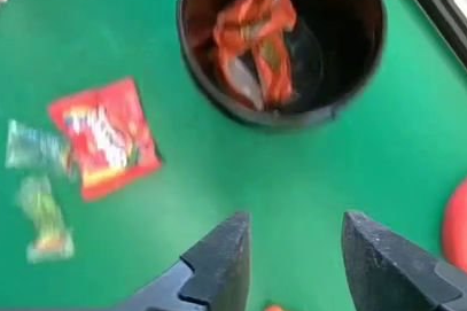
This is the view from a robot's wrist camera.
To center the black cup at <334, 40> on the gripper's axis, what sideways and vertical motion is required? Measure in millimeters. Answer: 50 mm to the right and 45 mm up
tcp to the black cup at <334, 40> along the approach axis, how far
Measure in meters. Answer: 0.269 m
